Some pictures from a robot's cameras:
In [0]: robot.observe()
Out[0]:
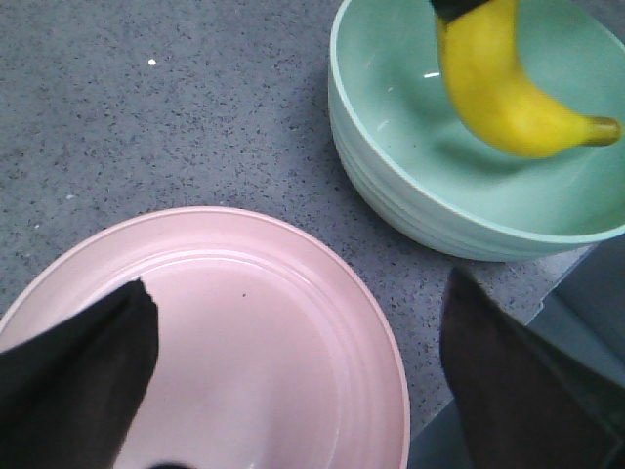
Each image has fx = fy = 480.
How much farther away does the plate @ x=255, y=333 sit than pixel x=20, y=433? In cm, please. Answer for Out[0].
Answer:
19.7
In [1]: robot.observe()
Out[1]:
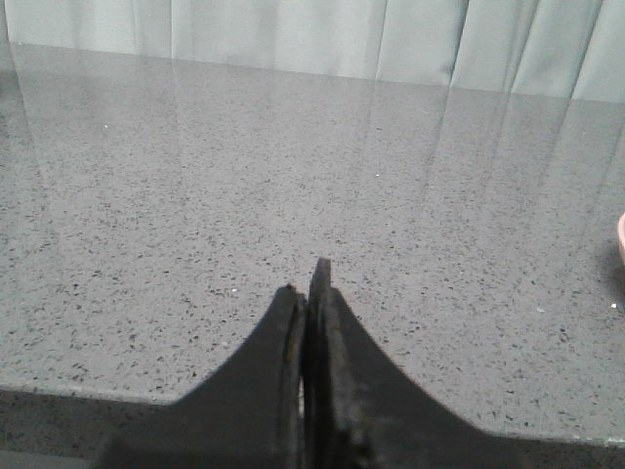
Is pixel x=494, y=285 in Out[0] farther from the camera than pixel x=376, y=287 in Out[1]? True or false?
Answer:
True
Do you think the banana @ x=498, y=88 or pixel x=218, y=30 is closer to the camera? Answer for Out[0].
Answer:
banana @ x=498, y=88
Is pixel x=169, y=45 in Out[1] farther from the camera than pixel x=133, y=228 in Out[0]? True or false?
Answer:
True
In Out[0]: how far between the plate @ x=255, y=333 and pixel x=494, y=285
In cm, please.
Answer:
15.6
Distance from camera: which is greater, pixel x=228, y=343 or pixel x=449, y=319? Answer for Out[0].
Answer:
pixel x=228, y=343
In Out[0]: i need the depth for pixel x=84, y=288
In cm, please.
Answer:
24.6
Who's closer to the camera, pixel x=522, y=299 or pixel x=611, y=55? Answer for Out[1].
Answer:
pixel x=522, y=299
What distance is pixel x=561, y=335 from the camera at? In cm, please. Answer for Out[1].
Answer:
23.3
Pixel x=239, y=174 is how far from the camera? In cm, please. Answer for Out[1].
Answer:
37.0
